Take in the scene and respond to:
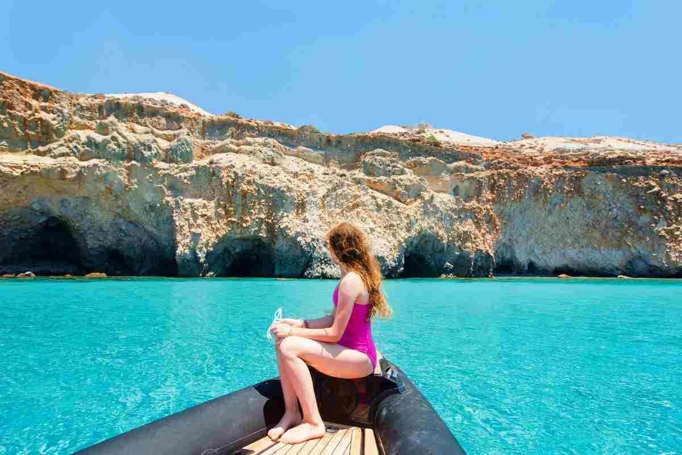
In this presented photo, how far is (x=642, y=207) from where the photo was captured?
33.4 m

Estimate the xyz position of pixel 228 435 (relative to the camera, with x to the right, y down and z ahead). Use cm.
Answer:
(-75, 140, 266)

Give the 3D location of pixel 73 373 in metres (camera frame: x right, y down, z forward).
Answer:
(-3.64, 1.99, 5.41)

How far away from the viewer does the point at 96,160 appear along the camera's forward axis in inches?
934

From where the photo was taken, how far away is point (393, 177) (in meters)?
31.4

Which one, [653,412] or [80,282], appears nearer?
[653,412]

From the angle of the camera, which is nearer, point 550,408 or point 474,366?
point 550,408

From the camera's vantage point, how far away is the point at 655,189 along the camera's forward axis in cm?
3303

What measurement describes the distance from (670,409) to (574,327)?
16.9 feet

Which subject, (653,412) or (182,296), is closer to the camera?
(653,412)

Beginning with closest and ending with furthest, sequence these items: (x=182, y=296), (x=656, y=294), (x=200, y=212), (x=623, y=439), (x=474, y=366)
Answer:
1. (x=623, y=439)
2. (x=474, y=366)
3. (x=182, y=296)
4. (x=656, y=294)
5. (x=200, y=212)

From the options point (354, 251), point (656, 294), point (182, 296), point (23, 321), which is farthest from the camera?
point (656, 294)

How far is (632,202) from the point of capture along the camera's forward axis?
33688mm

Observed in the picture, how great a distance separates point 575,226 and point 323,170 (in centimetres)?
2243

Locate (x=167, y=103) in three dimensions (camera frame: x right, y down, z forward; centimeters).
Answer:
(-1708, -1222, 3906)

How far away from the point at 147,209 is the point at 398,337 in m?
22.2

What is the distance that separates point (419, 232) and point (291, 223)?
970 centimetres

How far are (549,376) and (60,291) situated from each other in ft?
54.2

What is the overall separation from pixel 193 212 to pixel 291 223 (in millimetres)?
6418

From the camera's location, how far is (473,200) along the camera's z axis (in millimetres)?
33656

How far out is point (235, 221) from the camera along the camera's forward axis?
26.7 meters

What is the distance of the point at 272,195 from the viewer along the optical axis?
1085 inches

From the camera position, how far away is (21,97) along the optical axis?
23.4 m
